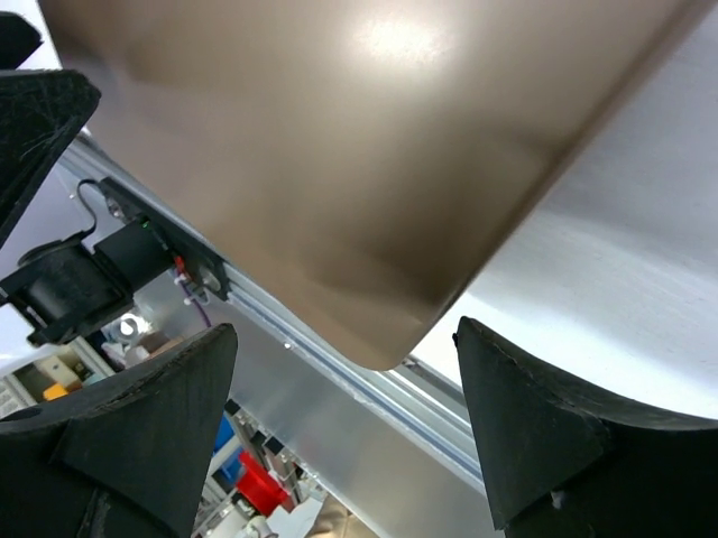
The spot at pixel (303, 487) is how far from the camera? Tell me briefly. -> Somewhere near 1.080 m.
Roughly how far is the spot at pixel (500, 520) from the lid at (338, 135) in the actual scene? Tell me briefly. -> My estimate is 0.105 m.
Work out how far the spot at pixel (112, 67) is from the spot at pixel (518, 409). Tell me briefly. -> Close to 0.170 m.
how much behind the lid at (338, 135) is the spot at pixel (452, 314)
Tell me briefly. -> It's 0.128 m farther away.
For this image, determine the depth of the spot at pixel (518, 409). Tell me briefly. -> The camera is 0.092 m from the spot at pixel (518, 409).
Answer this for the image: the spot at pixel (112, 67) closer to the camera than the spot at pixel (500, 520)? -> no
